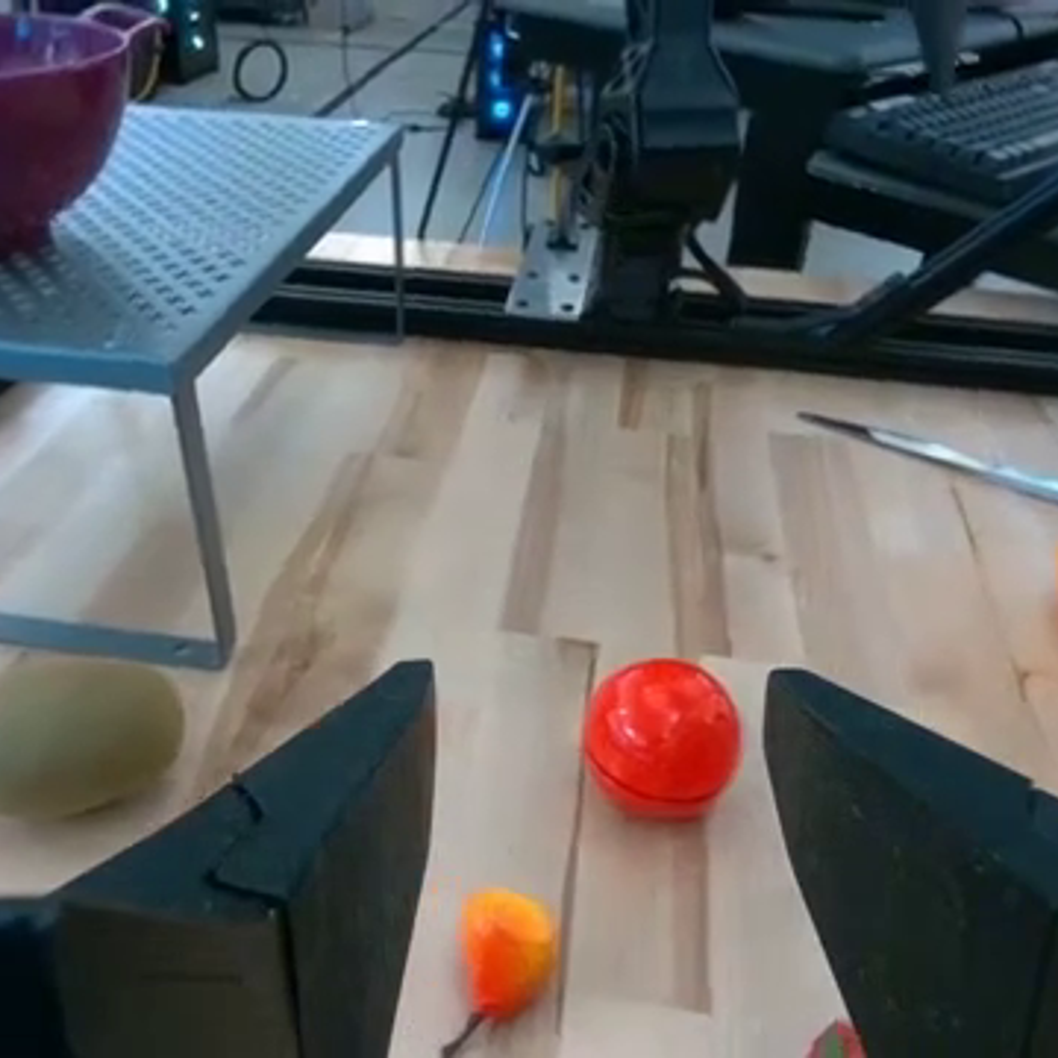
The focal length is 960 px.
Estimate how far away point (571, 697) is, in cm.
37.8
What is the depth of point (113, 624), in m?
0.401
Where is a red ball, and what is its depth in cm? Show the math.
Location: (662, 739)
Endpoints: (661, 659), (661, 818)
Apparent size = 818 - 659 = 159 px
Physical size ≈ 5.3 cm
Distance from the camera = focal length · physical size / apparent size = 960 · 5.3 / 159 = 32.0 cm
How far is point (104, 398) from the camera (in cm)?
55.4
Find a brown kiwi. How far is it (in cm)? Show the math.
Location: (69, 724)
Endpoints: (66, 659), (66, 815)
Apparent size = 815 - 659 = 156 px
Physical size ≈ 5.0 cm
Distance from the camera = focal length · physical size / apparent size = 960 · 5.0 / 156 = 30.8 cm
